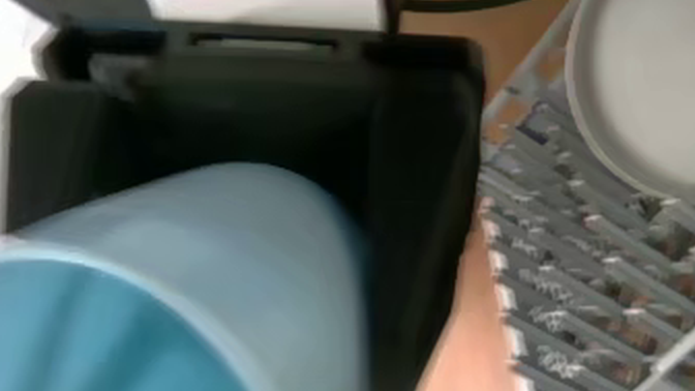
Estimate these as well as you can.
In this image, the depth of point (36,156) is roughly 137mm.
The camera is separated from point (505,249) by 591mm.
Seen from the camera, point (625,257) lies at a depth of 510mm.
Taking point (381,334) as the reference, point (534,222) is farther away by 482mm.
Between point (528,199) and point (379,48), the object deeper in the scene is point (528,199).
A straight line from point (528,199) to point (534,222) would be 30mm long.
